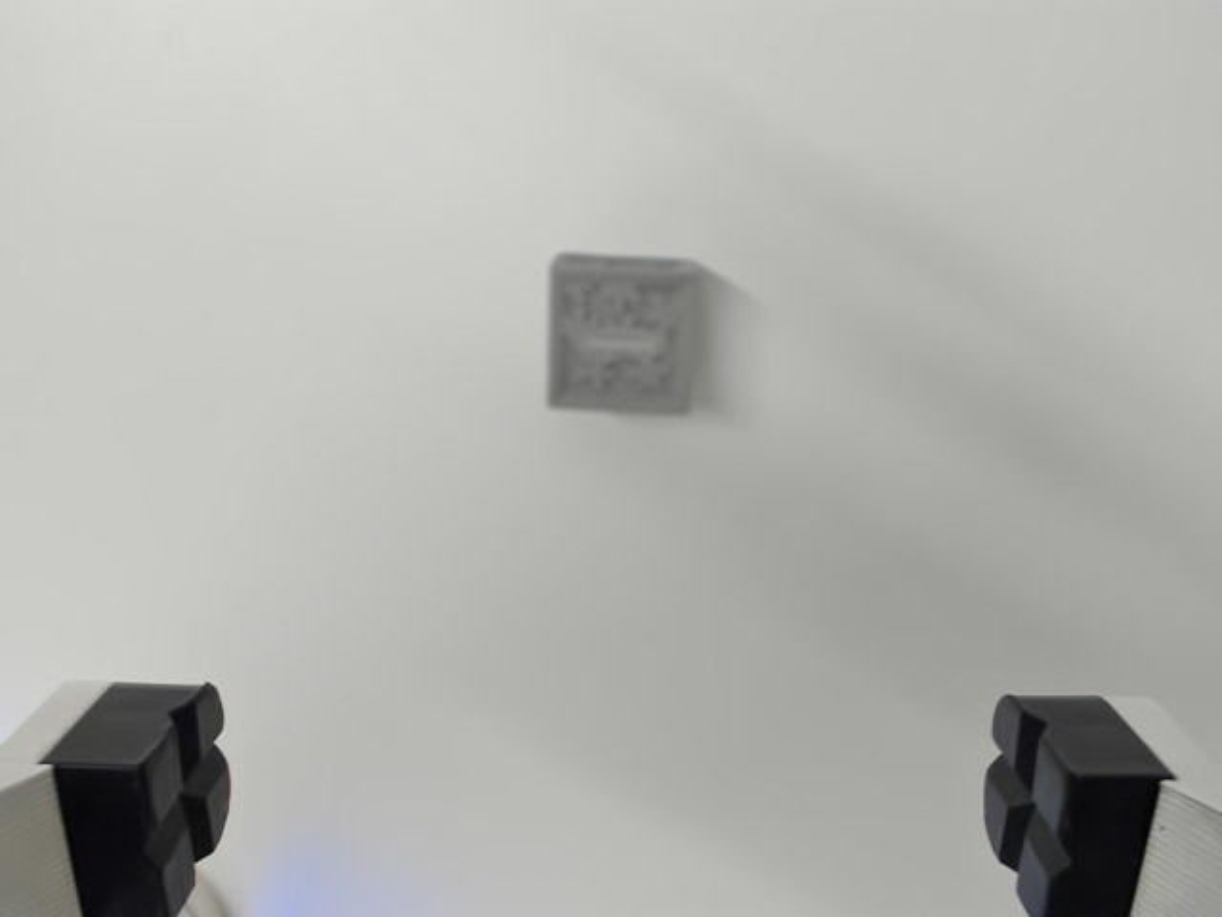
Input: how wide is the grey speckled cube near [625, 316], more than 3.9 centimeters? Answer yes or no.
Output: yes
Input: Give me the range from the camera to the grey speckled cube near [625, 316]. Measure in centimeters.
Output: It's 35.6 centimeters away.
